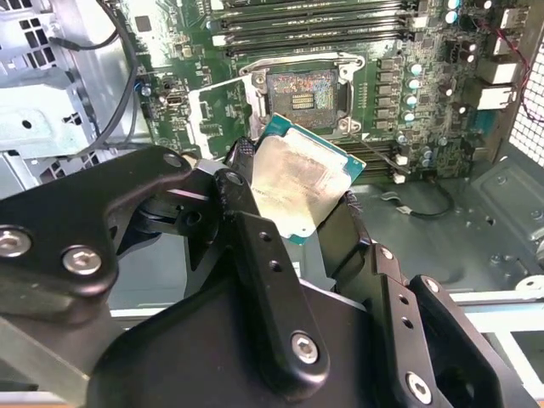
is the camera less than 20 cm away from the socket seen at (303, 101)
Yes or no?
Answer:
no
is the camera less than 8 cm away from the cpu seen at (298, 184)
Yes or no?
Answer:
no
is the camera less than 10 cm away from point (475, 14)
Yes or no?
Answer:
no
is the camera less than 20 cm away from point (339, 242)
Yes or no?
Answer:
yes
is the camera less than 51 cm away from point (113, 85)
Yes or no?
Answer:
yes
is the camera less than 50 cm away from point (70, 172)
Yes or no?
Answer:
yes
